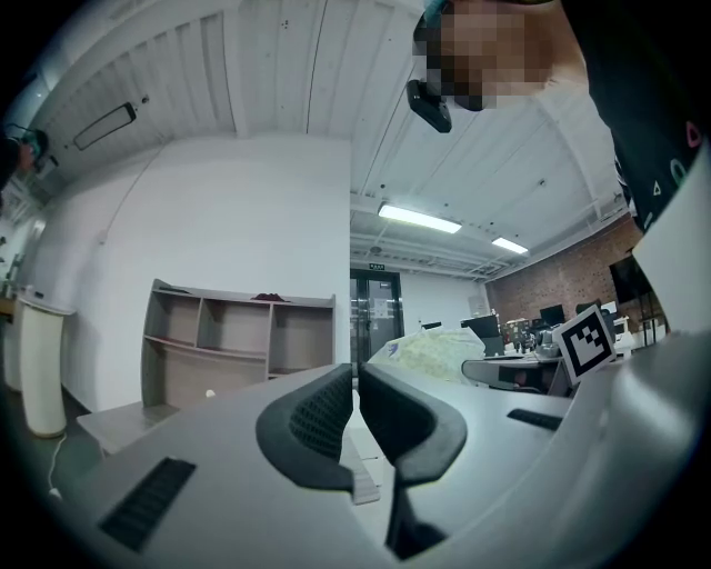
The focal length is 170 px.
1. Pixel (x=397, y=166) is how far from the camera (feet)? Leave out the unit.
6.1
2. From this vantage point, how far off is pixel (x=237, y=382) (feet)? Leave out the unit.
2.1
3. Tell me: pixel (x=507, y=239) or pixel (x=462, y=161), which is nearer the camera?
pixel (x=462, y=161)
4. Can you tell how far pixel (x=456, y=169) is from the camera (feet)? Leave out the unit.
5.9
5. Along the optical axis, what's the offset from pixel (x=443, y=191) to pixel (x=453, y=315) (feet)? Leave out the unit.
9.4
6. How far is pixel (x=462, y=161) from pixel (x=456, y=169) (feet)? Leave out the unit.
0.5
